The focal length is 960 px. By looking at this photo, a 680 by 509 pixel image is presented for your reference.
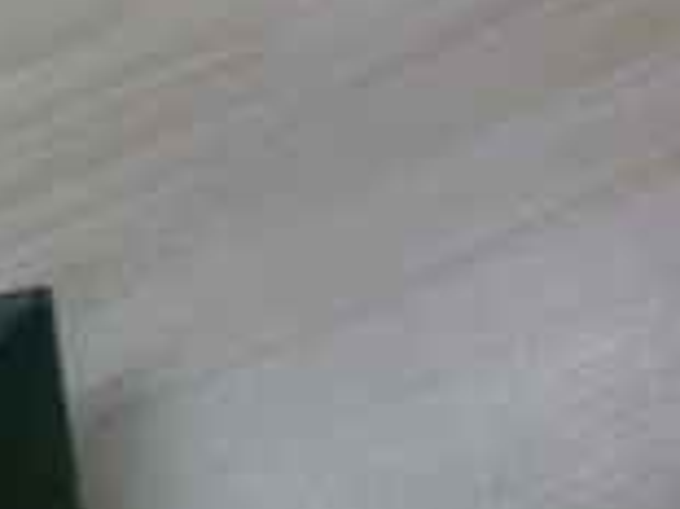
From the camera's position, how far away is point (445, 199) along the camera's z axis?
120 mm

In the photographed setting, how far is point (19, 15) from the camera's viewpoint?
0.137m

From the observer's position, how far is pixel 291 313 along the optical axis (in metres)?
0.115

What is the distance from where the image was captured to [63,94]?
0.429ft

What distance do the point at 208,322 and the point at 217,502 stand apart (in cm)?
2.1

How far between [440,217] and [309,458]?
0.111ft

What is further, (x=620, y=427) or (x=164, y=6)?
(x=164, y=6)

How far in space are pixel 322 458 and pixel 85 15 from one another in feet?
0.233

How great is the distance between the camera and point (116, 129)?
128 mm

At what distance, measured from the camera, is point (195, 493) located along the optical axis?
108 millimetres

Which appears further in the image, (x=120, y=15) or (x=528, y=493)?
(x=120, y=15)

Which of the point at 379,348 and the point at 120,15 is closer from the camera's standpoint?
the point at 379,348

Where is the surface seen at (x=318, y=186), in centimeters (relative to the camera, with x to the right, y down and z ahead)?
(-0.2, -0.9, 12.2)

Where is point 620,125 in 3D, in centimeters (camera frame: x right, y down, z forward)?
(3.7, -1.7, 12.3)

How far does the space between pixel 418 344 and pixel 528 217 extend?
2.2 centimetres

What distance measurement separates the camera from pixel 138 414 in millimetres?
112

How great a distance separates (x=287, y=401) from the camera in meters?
0.111

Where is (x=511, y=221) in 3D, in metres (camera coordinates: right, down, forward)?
(0.022, -0.004, 0.118)

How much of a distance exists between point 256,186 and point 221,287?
0.014 meters

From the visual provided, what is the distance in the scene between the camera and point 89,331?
4.58 inches

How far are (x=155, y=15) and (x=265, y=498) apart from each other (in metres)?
0.069
